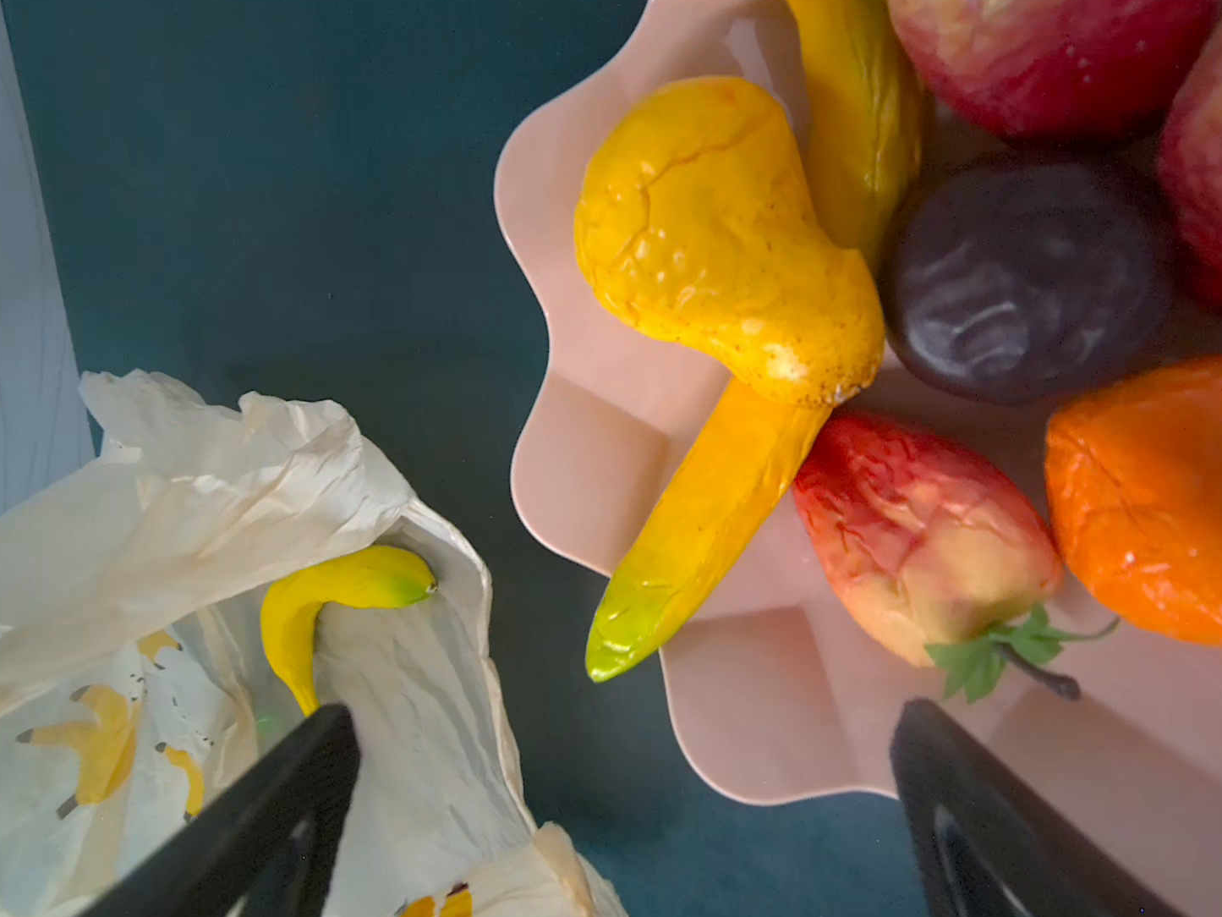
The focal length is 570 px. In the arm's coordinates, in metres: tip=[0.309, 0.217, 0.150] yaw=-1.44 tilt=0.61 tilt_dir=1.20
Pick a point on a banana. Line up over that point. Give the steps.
Banana: at (698, 537)
Spot straight below the gripper: (773, 540)
Offset right in the picture ~ -0.014 m
Offset up in the picture ~ 0.008 m
Picture right, in the arm's axes = (cos(yaw), sin(yaw)) = (cos(-1.44), sin(-1.44)) = (0.130, -0.991)
Picture up, in the arm's axes = (-sin(yaw), cos(yaw)) = (0.991, 0.130)
Move = offset right * picture right + offset up * picture up = -0.014 * (0.130, -0.991) + 0.008 * (0.991, 0.130) = (0.006, 0.015) m
Target = tip + move = (0.309, 0.217) + (0.006, 0.015) = (0.315, 0.232) m
Distance to move = sqrt(0.006**2 + 0.015**2) = 0.016 m
Already lined up (within 0.02 m)? 0.016 < 0.02, so yes
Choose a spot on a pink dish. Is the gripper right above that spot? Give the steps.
Pink dish: at (576, 464)
Spot straight below the gripper: (773, 540)
Offset right in the picture ~ -0.063 m
Offset up in the picture ~ 0.018 m
Picture right, in the arm's axes = (cos(yaw), sin(yaw)) = (cos(-1.44), sin(-1.44)) = (0.130, -0.991)
Picture up, in the arm's axes = (-sin(yaw), cos(yaw)) = (0.991, 0.130)
Move = offset right * picture right + offset up * picture up = -0.063 * (0.130, -0.991) + 0.018 * (0.991, 0.130) = (0.010, 0.065) m
Target = tip + move = (0.309, 0.217) + (0.010, 0.065) = (0.319, 0.282) m
Distance to move = sqrt(0.010**2 + 0.065**2) = 0.066 m
Lined up (within 0.02 m)? 0.066 >= 0.02, so no
